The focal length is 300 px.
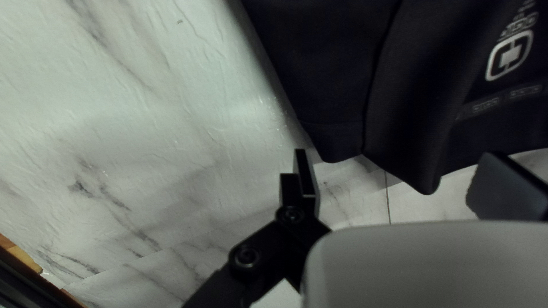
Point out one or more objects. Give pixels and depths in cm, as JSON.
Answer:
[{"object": "garment", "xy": [342, 74], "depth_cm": 17.1}]

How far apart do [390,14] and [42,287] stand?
1.011 ft

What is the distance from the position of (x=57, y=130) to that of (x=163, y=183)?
0.069 meters

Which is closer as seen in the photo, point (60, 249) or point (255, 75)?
point (255, 75)

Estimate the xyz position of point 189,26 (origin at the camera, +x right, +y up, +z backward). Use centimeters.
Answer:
(-4.0, 6.8, -15.7)

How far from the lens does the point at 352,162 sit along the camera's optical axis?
0.229m

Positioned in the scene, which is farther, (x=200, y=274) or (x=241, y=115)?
(x=200, y=274)

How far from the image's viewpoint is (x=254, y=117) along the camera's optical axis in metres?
0.193

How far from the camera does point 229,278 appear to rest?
0.301 ft

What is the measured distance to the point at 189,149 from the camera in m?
0.196

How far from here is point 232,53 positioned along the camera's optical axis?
169 mm

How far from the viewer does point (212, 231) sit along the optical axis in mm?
240

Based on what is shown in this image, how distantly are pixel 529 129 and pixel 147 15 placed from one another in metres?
0.266

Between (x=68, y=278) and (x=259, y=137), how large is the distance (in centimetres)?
19.2

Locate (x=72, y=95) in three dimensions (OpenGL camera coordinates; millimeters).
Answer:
(-106, 33, -165)

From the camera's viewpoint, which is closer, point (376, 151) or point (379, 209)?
point (376, 151)

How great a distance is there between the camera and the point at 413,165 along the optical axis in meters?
0.195

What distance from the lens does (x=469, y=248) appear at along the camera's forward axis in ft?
0.238
